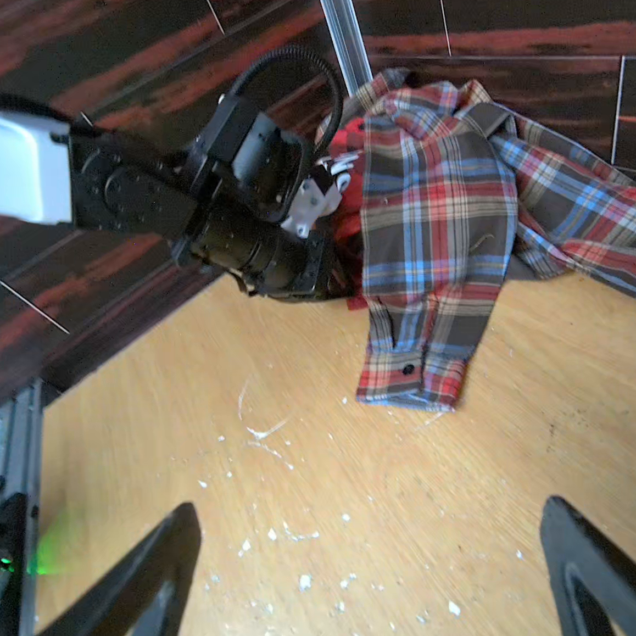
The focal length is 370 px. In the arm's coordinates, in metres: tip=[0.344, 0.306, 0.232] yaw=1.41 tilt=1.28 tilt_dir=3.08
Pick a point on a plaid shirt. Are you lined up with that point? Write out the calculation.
Plaid shirt: pixel (481, 187)
Spot straight below the gripper: (458, 635)
Error right in the picture ≈ 0.102 m
Error up in the picture ≈ 0.339 m
Picture right, in the arm's axes = (cos(yaw), sin(yaw)) = (cos(1.41), sin(1.41)) = (0.160, 0.987)
Picture up, in the arm's axes = (-sin(yaw), cos(yaw)) = (-0.987, 0.160)
Move = error right * picture right + error up * picture up = 0.102 * (0.160, 0.987) + 0.339 * (-0.987, 0.160) = (-0.318, 0.155) m
New position = tip + move = (0.344, 0.306) + (-0.318, 0.155) = (0.026, 0.461) m
Length of the move = sqrt((-0.318)^2 + 0.155^2) = 0.354 m
Lined up (within 0.02 m)? 0.354 >= 0.02, so no
